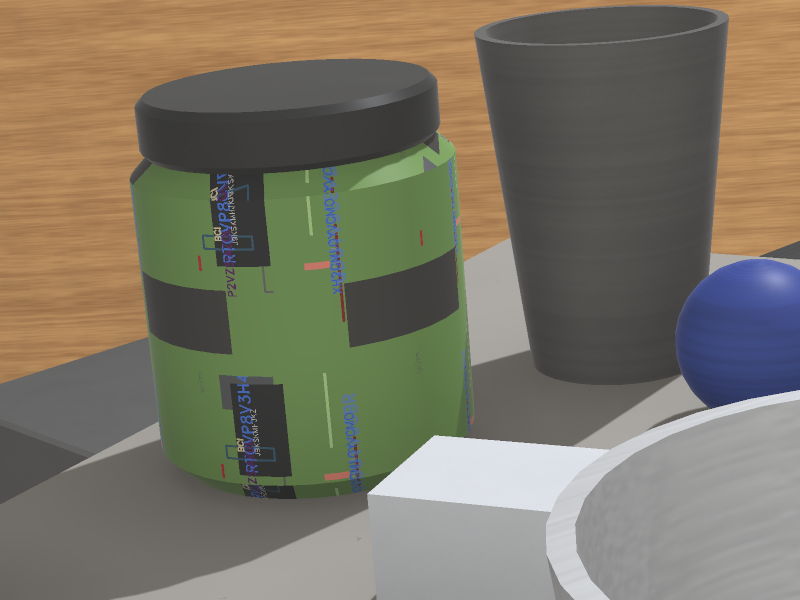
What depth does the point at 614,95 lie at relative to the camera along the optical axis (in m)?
0.509

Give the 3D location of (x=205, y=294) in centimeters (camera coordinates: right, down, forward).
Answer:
(-4.7, -0.1, 46.3)

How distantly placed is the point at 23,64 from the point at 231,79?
2.318 m

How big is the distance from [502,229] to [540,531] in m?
2.383

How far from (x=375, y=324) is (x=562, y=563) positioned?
278 mm

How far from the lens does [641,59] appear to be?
507 mm

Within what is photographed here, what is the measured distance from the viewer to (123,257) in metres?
2.816

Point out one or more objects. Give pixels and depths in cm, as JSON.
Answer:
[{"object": "cup", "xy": [607, 177], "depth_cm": 51.8}, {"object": "ball", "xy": [741, 333], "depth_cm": 48.1}]

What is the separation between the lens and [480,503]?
38.9 centimetres

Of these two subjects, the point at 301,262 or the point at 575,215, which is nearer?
the point at 301,262

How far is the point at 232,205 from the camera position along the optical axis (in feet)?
1.486

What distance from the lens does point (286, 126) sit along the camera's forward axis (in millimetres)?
449

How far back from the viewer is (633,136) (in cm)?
51.4

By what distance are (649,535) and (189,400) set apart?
0.272 meters

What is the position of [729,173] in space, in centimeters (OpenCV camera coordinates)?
(46.4, -17.8, 271.1)

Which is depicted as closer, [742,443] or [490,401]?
[742,443]

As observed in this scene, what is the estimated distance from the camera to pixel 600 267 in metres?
0.529

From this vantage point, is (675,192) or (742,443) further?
(675,192)
